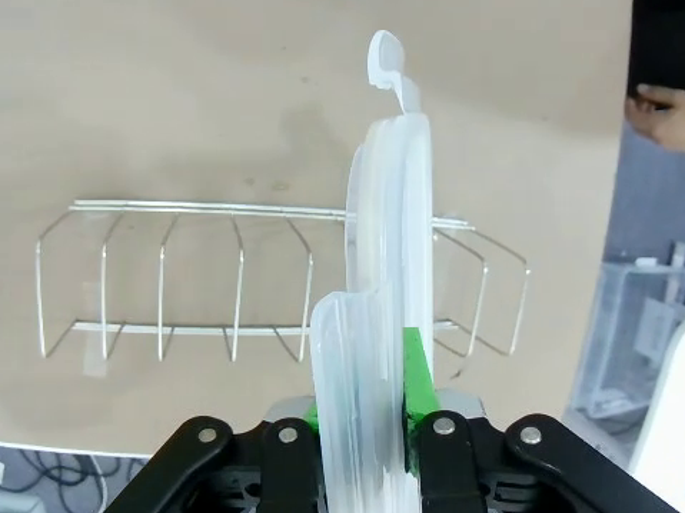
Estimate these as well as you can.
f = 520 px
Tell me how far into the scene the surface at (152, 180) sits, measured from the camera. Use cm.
34.4 centimeters

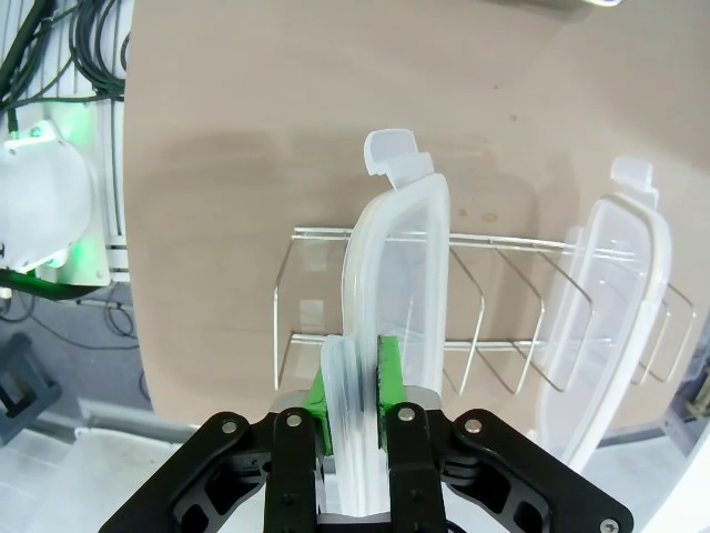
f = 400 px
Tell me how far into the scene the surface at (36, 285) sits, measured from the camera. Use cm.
38.4 centimeters

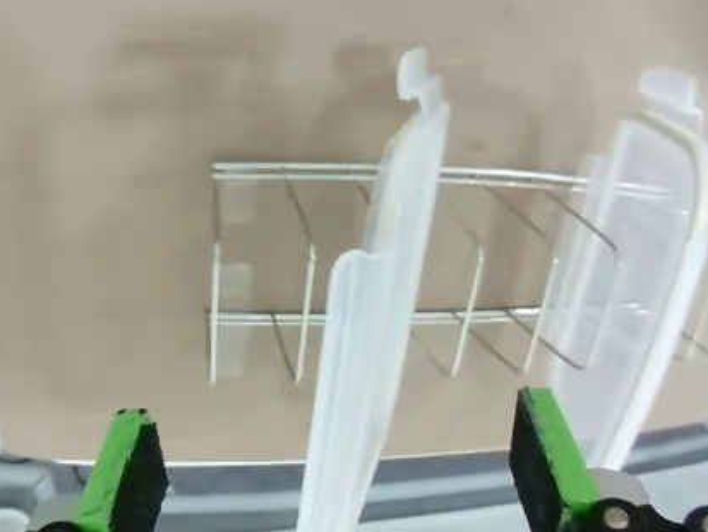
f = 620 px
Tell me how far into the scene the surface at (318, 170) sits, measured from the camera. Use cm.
33.5 centimeters

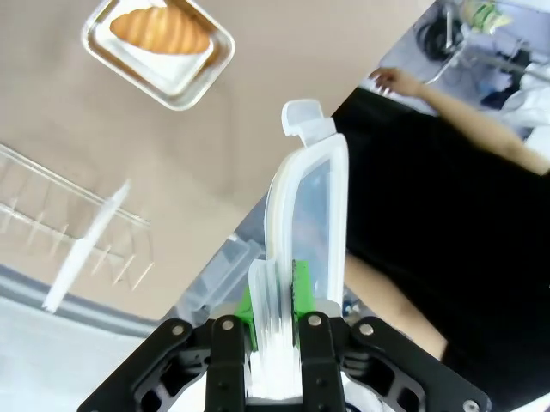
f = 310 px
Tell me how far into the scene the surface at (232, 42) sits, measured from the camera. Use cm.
36.5 centimeters

